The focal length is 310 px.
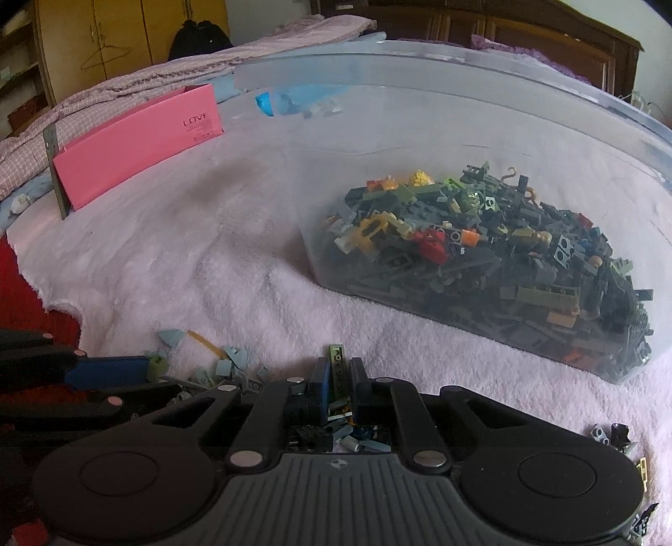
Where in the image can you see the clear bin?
(462, 59)

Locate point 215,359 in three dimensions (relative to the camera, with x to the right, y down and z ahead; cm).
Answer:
(-7.2, 3.8, 16.9)

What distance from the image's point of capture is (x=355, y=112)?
108 mm

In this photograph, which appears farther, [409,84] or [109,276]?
[109,276]

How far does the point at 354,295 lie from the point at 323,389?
100 millimetres

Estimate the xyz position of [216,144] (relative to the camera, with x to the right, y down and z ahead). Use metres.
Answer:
(-0.190, -0.231, 0.420)

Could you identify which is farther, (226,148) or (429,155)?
(226,148)

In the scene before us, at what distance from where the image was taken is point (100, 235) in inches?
10.84

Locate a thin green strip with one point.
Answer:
[336,359]

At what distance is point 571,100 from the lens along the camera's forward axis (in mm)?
61

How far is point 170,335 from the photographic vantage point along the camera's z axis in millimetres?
174

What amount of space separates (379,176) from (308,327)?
9.4cm

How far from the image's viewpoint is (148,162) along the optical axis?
39.4 cm

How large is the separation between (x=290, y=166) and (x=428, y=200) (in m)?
0.071

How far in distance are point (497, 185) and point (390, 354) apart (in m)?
0.101

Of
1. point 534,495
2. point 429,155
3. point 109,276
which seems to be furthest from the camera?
point 109,276

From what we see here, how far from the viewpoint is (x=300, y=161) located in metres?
0.143

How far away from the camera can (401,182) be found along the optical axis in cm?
12.6

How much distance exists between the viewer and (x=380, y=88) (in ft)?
0.307
